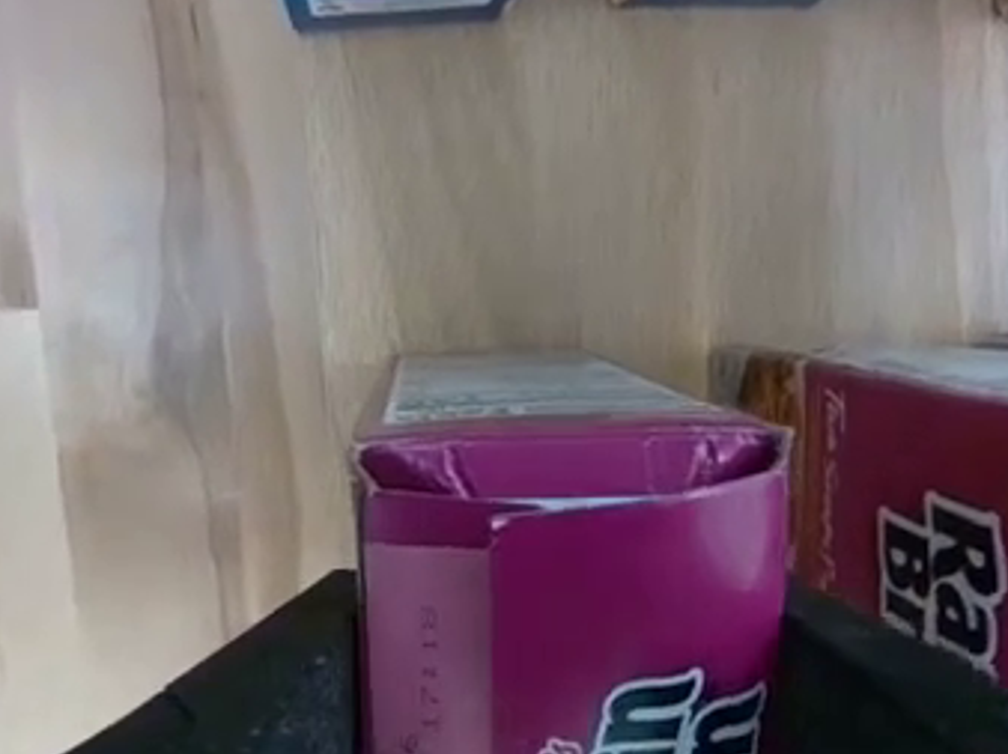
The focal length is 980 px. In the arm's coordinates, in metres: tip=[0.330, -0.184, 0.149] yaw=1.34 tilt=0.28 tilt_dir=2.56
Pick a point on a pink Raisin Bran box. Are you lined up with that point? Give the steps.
Pink Raisin Bran box: pixel (565, 704)
Going straight down, the gripper lands at: (578, 621)
Gap right in the image: about -0.005 m
Gap up in the image: about -0.002 m
Image right, in the arm's axes = (cos(yaw), sin(yaw)) = (cos(1.34), sin(1.34)) = (0.229, 0.973)
Image up, in the arm's axes = (-sin(yaw), cos(yaw)) = (-0.973, 0.229)
Move = gap right * image right + gap up * image up = -0.005 * (0.229, 0.973) + (-0.002) * (-0.973, 0.229) = (0.001, -0.005) m
Target = tip + move = (0.330, -0.184) + (0.001, -0.005) = (0.331, -0.189) m
Length of the move = sqrt(0.001^2 + (-0.005)^2) = 0.005 m
Lined up (within 0.02 m)? 0.005 < 0.02, so yes
